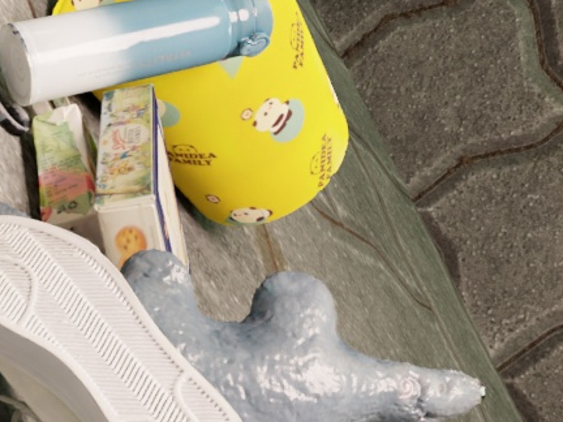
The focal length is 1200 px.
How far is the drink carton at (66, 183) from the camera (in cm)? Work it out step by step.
Endpoints: (67, 101), (80, 235)
Real size ~ 10.2 cm
Size in pixels = sqrt((80 - 67)**2 + (235 - 101)**2) = 135 px
Depth = focal length * real size / size in pixels = 1200 * 10.2 / 135 = 90.7 cm
